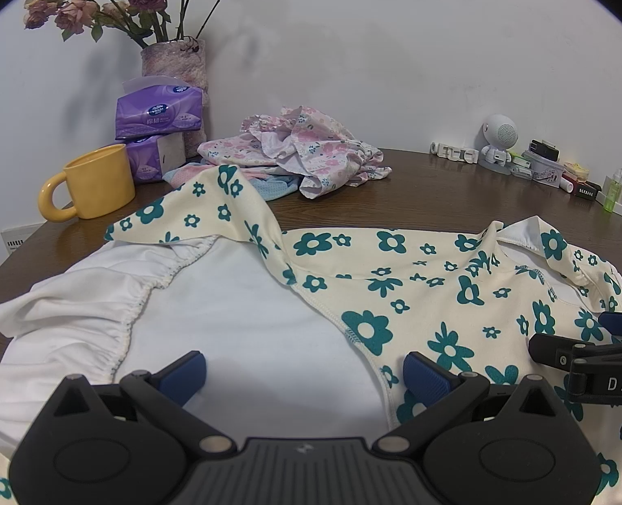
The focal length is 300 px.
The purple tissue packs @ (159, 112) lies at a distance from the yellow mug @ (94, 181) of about fourteen centimetres.
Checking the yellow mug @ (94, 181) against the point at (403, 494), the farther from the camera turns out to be the yellow mug @ (94, 181).
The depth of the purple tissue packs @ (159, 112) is thirty-seven centimetres.
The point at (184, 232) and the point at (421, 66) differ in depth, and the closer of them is the point at (184, 232).
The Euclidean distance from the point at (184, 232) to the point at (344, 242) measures thirteen centimetres.
